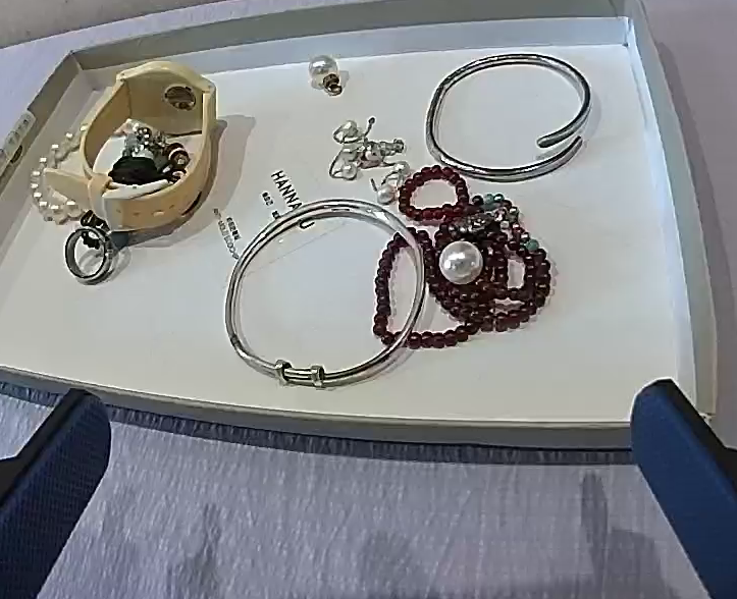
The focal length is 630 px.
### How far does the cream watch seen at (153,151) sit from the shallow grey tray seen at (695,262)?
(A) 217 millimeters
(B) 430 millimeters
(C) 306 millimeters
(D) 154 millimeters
(A)

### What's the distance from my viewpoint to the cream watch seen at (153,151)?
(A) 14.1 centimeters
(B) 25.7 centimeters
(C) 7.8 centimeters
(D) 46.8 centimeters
(B)

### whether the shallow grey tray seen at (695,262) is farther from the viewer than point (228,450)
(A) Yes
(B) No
(B)

